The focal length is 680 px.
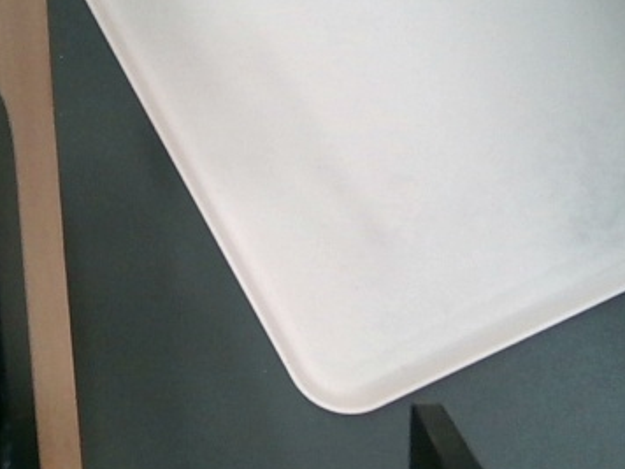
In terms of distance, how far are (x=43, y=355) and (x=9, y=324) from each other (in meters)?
0.097

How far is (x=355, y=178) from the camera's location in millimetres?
384

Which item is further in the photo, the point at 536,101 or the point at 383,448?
the point at 383,448

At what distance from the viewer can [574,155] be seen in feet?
1.228

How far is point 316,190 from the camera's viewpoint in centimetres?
38.7

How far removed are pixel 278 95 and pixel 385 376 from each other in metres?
0.172

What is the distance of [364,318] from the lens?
0.396 m

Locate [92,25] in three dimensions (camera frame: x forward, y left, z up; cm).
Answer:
(38.1, 13.0, 12.3)

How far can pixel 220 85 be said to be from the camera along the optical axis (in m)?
0.381

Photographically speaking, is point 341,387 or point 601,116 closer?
point 601,116

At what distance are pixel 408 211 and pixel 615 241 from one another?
110 millimetres

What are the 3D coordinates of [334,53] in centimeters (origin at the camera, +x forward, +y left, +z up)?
(37.4, -1.2, 10.1)

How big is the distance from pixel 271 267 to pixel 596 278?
0.581 ft

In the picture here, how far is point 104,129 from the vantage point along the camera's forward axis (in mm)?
390

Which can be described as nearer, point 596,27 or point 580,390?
point 596,27

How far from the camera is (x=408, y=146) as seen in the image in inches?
14.94

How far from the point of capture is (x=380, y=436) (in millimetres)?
406

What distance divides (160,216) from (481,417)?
0.710 feet

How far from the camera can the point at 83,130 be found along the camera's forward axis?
15.41 inches

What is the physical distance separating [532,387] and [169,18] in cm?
29.2

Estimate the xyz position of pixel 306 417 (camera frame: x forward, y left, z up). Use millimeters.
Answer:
(408, 5, -107)
